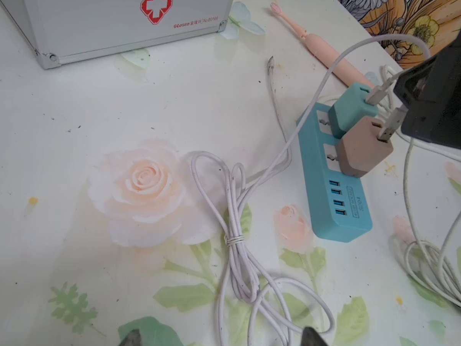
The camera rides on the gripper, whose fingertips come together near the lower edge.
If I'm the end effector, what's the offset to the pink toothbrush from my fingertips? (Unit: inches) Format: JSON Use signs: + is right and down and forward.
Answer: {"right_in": 7.8, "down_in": -2.7, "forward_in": 15.6}
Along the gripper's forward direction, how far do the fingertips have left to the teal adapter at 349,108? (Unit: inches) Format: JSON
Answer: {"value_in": 9.2}
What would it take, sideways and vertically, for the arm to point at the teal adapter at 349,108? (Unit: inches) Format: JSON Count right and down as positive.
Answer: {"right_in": 5.4, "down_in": -1.7}
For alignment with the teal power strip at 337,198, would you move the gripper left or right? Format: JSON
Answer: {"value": "right"}
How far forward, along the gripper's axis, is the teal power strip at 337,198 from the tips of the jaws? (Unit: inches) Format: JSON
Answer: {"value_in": 6.9}
